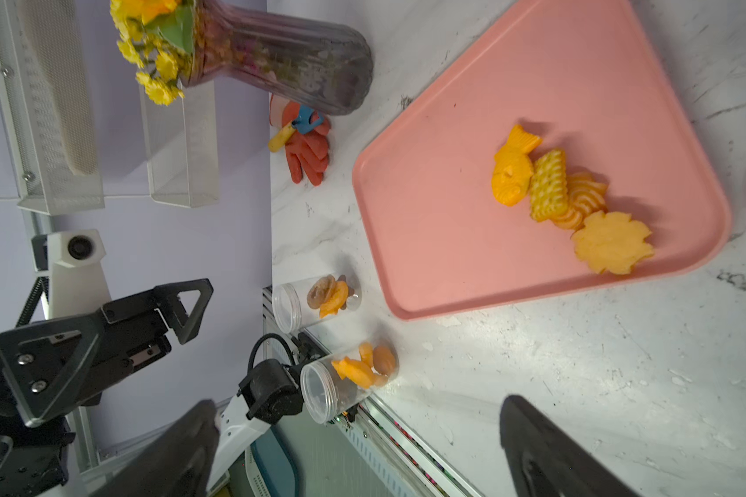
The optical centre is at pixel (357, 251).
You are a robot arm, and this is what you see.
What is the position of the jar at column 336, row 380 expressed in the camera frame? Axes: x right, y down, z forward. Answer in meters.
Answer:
(-0.024, 0.155, 0.364)
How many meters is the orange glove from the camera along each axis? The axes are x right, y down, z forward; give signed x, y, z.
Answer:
(-0.084, -0.156, 0.508)
